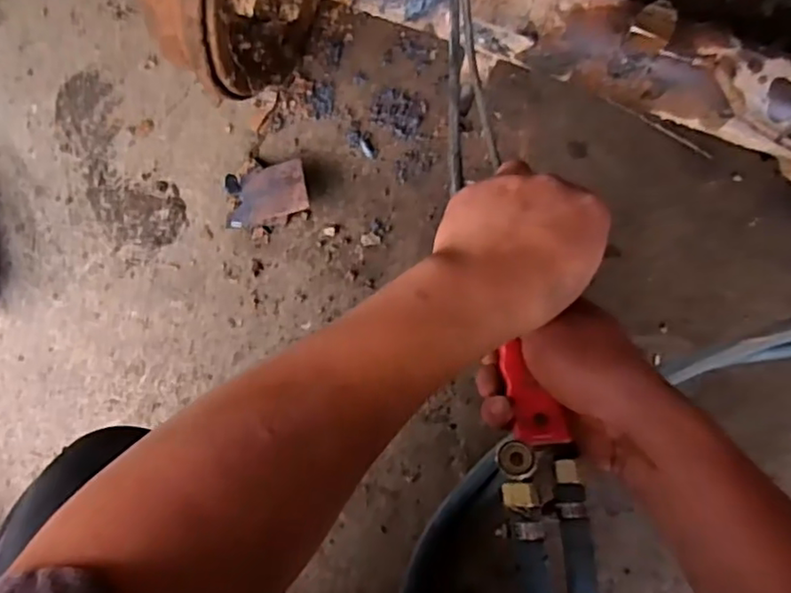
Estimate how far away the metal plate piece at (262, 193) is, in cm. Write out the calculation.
Endpoints: (227, 218), (308, 197)
True size ≈ 9.4 cm
Size in the image = √((308 - 227)² + (218 - 197)²) = 84 px
Focal length ≈ 620 px
Distance from the camera = focal length × true size / size in the image = 620 × 9.4 / 84 = 69.4 cm
